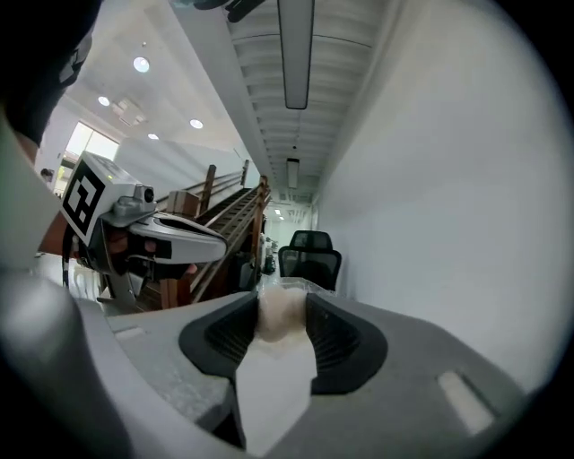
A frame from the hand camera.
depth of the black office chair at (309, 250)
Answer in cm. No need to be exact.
112 cm.
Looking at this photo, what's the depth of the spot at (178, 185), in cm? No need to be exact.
It's about 225 cm away.
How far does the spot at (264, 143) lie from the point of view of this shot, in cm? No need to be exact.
Looks like 206 cm.
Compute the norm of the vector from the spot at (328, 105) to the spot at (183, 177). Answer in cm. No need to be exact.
It comes to 287 cm.
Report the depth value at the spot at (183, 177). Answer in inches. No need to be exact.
The spot at (183, 177) sits about 93 in away.
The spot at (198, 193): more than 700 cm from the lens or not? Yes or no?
no
